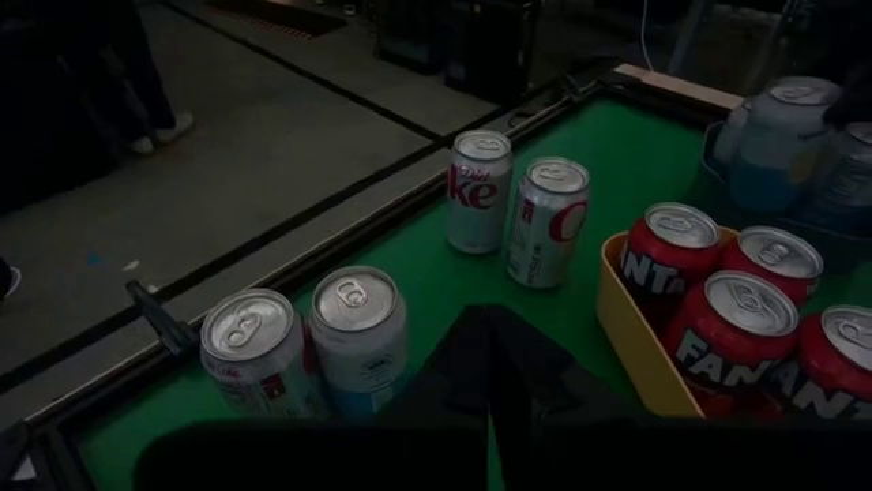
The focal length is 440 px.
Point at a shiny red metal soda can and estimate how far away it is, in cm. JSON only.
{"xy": [671, 247], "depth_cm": 32.8}
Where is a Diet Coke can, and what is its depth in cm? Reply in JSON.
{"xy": [555, 183], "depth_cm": 38.5}
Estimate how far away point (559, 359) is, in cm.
7.5
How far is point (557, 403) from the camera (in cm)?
6.1
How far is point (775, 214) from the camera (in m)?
0.48
